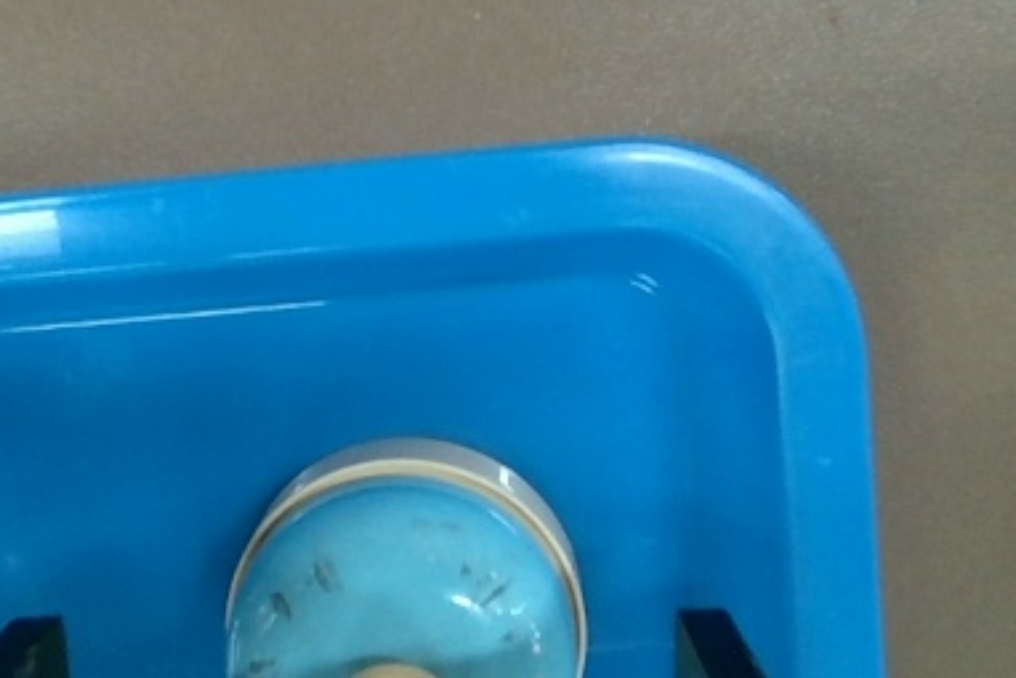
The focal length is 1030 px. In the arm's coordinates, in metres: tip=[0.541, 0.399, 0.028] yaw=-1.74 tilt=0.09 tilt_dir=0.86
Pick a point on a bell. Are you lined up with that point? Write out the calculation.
Bell: at (410, 636)
Where the gripper would land: (371, 631)
Gap right in the image ~ 0.007 m
Gap up in the image ~ 0.002 m
Image right, in the arm's axes = (cos(yaw), sin(yaw)) = (cos(-1.74), sin(-1.74)) = (-0.168, -0.986)
Image up, in the arm's axes = (-sin(yaw), cos(yaw)) = (0.986, -0.168)
Move = gap right * image right + gap up * image up = 0.007 * (-0.168, -0.986) + 0.002 * (0.986, -0.168) = (0.001, -0.007) m
Target = tip + move = (0.541, 0.399) + (0.001, -0.007) = (0.542, 0.392) m
Length of the move = sqrt(0.001**2 + (-0.007)**2) = 0.007 m
Lined up (within 0.02 m)? 0.007 < 0.02, so yes
